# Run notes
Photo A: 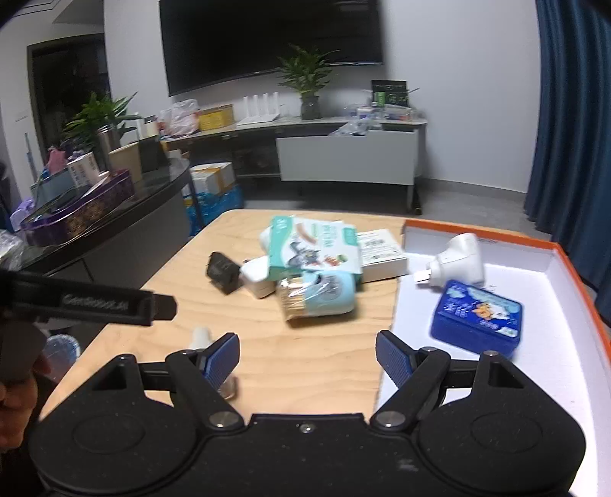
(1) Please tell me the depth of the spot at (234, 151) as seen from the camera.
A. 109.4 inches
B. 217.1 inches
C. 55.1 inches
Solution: C
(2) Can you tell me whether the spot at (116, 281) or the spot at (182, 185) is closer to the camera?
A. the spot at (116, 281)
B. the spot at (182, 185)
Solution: A
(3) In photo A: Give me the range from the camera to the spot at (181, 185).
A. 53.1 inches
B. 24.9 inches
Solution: B
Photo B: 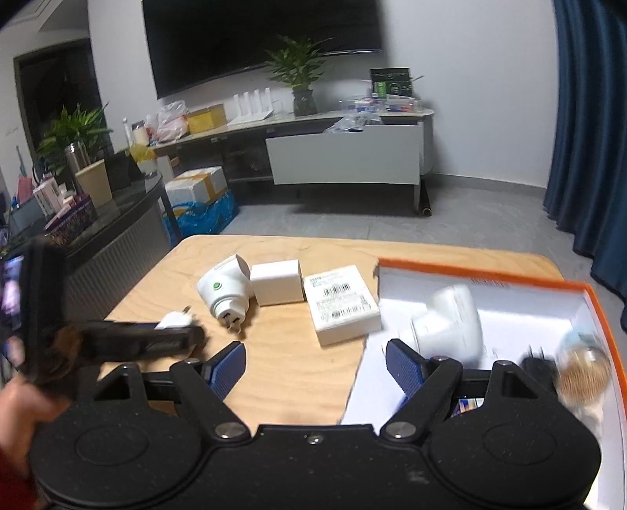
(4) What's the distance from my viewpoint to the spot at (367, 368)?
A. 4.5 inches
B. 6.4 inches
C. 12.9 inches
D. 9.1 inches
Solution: D
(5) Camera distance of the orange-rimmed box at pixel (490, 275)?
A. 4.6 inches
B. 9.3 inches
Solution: B
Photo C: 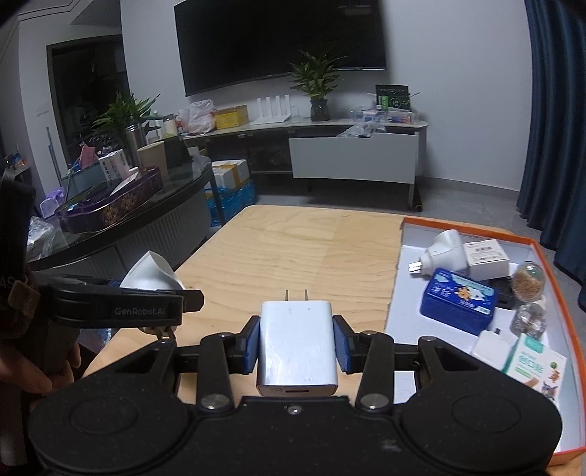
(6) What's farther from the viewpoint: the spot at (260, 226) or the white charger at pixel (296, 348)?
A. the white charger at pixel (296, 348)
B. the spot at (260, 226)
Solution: B
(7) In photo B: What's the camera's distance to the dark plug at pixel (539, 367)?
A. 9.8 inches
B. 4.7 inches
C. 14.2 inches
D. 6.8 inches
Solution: D
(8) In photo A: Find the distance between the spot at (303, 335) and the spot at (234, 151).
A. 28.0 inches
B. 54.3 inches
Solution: B
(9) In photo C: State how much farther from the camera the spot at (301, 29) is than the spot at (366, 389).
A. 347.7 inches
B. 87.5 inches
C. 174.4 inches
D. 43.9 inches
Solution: D
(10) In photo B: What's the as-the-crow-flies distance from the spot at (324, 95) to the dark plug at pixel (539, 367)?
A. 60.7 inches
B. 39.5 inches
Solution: A
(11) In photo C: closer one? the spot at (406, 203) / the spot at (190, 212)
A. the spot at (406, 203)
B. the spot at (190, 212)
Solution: B
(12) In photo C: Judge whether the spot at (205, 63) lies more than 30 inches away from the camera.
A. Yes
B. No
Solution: A
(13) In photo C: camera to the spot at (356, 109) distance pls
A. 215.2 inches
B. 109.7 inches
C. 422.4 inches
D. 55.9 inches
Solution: D
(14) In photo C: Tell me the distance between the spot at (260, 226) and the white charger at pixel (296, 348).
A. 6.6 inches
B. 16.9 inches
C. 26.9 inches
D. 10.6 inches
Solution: B
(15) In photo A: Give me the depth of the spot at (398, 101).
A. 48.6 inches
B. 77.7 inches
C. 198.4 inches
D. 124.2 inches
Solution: A
